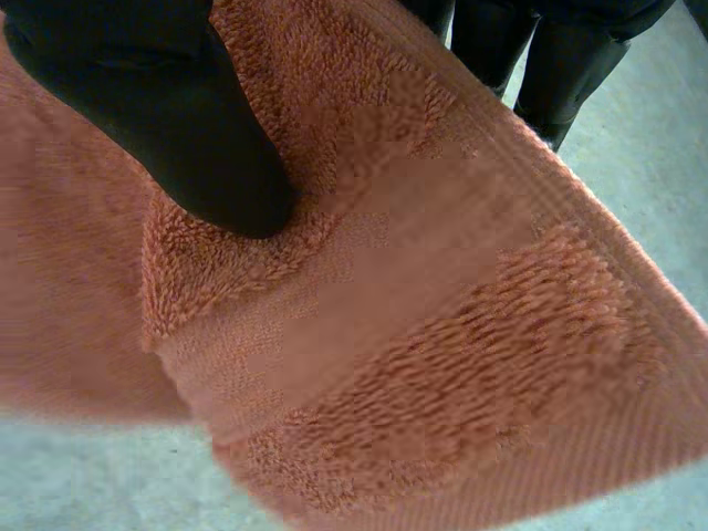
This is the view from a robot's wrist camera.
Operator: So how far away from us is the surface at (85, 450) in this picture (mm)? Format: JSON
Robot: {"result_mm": 477}
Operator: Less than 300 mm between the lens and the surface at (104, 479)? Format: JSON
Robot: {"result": false}
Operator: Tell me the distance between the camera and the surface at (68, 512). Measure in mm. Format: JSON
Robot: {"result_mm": 462}
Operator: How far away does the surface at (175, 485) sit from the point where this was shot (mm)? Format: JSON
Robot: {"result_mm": 498}
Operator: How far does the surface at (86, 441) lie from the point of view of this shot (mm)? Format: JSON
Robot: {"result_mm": 479}
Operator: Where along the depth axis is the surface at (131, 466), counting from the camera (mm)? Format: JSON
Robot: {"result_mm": 488}
